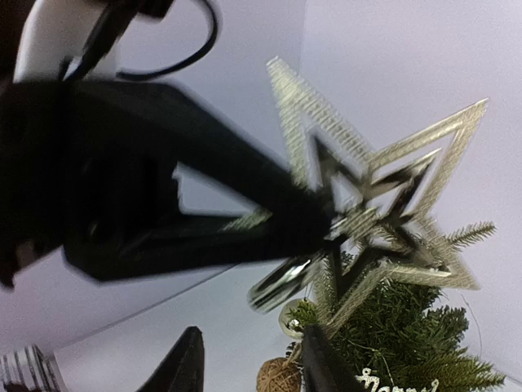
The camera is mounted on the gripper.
What's the forward offset of the wicker ball ornament at 278,376 from the fingertips along the tool axis?
A) 16.0 cm B) 32.6 cm C) 7.9 cm
=> C)
How much do the fingers need to go left or right to get in line with the wicker ball ornament at 278,376?
A) left: 2.5 cm B) right: 2.5 cm
=> B)
